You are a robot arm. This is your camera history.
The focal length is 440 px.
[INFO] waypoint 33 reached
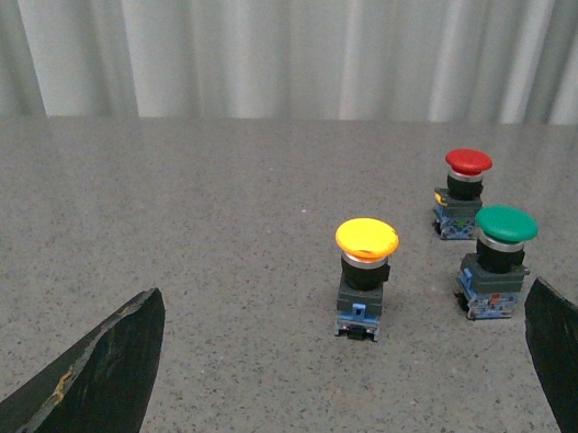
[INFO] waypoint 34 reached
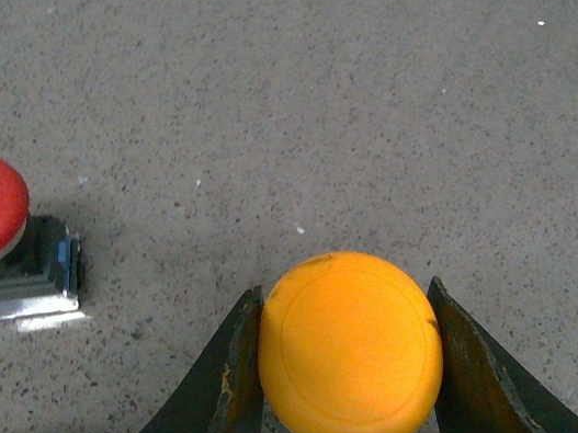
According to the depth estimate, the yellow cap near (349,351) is 8 centimeters from the camera.
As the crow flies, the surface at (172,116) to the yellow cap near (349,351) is 19 centimeters.
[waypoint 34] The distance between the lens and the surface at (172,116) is 24 centimeters.
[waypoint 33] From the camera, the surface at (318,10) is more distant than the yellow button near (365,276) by 36 centimeters.
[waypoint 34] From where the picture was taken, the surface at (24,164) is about 21 centimeters away.
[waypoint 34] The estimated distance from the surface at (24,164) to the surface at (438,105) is 24 centimeters.
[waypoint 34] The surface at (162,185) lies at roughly 22 centimeters from the camera.
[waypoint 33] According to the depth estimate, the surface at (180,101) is 69 centimeters from the camera.
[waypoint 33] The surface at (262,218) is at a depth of 42 centimeters.
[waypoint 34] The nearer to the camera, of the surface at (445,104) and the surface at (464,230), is the surface at (464,230).
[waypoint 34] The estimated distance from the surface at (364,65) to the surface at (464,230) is 13 centimeters.
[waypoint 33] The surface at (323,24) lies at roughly 63 centimeters from the camera.
